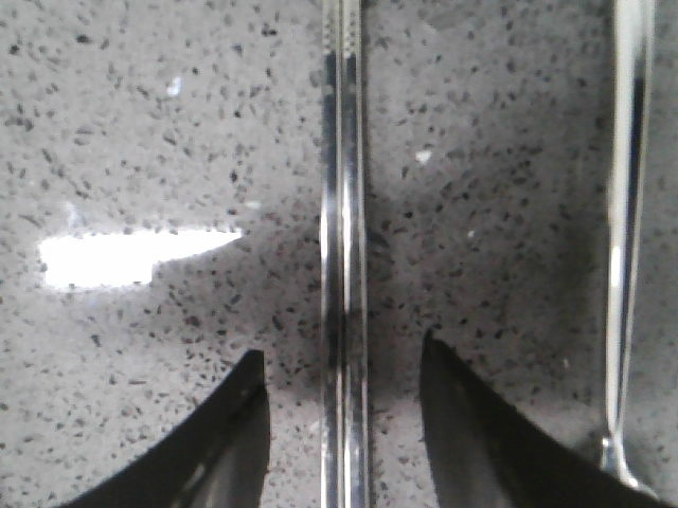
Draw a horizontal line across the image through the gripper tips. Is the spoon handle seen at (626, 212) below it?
No.
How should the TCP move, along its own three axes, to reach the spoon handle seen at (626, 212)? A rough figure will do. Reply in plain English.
Travel 7 cm right, 3 cm up and 2 cm forward.
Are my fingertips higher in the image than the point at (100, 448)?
Yes.
